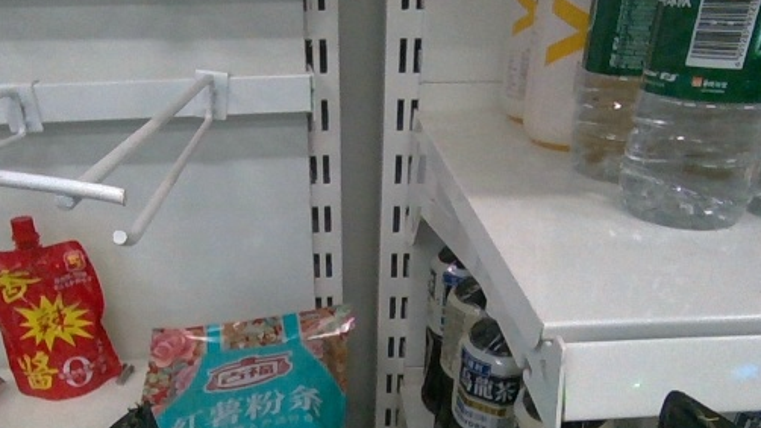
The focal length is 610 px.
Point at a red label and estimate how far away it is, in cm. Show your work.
Pixel: (253, 371)
Opposite edges: (208, 382), (291, 361)
Size in pixels = sqrt((291 - 208)^2 + (382 - 361)^2) = 86 px
Actual size ≈ 7.4 cm
Distance = focal length * actual size / size in pixels = 610 * 7.4 / 86 = 52.5 cm
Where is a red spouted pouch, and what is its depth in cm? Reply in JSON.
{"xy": [41, 295], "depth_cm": 52.7}
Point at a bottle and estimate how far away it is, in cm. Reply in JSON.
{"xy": [735, 3], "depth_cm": 25.2}
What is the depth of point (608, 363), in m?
0.23
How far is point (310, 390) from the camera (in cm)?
49.7
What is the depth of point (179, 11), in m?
0.47
